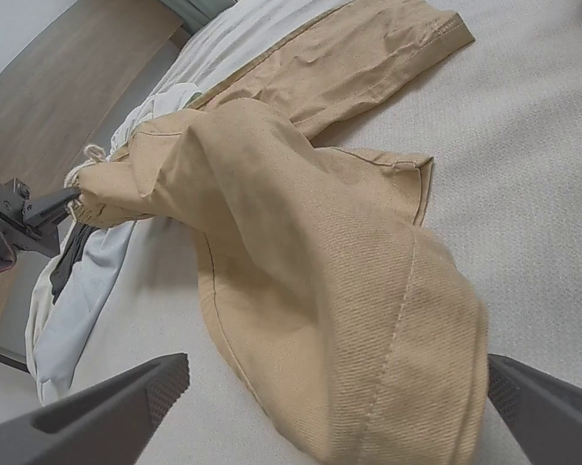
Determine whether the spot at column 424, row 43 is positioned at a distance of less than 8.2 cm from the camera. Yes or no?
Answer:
no
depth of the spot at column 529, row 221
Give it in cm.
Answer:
Approximately 11.2 cm.
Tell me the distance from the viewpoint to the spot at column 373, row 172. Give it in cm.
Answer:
About 18.4 cm from the camera.
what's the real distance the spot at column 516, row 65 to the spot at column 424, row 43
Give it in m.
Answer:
That's roughly 0.071 m.
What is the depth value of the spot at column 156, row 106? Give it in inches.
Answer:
22.6 in.
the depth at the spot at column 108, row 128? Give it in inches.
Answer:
Roughly 40.9 in.
